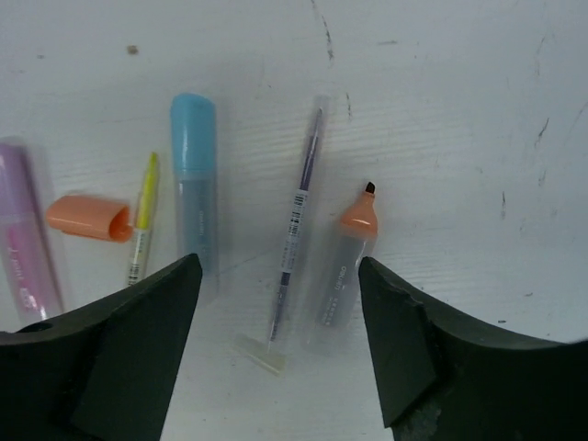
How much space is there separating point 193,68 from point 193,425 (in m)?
0.23

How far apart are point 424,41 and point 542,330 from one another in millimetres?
182

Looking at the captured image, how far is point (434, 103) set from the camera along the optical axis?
0.20 metres

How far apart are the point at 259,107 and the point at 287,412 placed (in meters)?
0.19

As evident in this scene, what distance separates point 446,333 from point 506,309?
6.72 inches

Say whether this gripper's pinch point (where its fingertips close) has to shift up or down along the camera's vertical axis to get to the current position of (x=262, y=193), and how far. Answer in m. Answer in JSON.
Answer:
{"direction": "up", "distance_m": 0.036}

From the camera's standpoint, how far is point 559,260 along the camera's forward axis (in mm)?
207

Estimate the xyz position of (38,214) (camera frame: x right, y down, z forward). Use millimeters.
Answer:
(-158, -7, 220)

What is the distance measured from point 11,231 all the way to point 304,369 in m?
0.19

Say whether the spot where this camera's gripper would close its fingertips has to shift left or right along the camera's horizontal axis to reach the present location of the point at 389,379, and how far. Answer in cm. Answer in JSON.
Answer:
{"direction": "right", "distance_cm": 3.4}

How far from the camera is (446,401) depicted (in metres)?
0.07

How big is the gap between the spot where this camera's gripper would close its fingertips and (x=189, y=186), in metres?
0.08

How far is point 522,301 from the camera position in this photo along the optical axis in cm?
21.2

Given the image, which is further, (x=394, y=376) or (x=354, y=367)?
(x=354, y=367)

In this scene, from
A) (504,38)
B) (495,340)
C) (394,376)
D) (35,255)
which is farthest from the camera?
(35,255)

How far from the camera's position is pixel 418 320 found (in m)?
0.08

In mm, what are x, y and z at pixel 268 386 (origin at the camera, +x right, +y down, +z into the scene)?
(-16, 103, 229)

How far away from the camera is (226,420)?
0.770 ft

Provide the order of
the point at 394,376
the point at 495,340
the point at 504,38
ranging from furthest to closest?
the point at 504,38
the point at 394,376
the point at 495,340

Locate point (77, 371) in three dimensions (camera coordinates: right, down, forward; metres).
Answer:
(-0.040, 0.027, 0.066)

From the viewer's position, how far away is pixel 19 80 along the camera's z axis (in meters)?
0.21

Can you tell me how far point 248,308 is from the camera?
22.3cm

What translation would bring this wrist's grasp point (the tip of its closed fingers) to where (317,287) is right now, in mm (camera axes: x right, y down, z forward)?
(20, 20, 68)

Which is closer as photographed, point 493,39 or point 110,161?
point 493,39

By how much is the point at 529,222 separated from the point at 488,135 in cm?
5.6

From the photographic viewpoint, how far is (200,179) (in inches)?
7.77
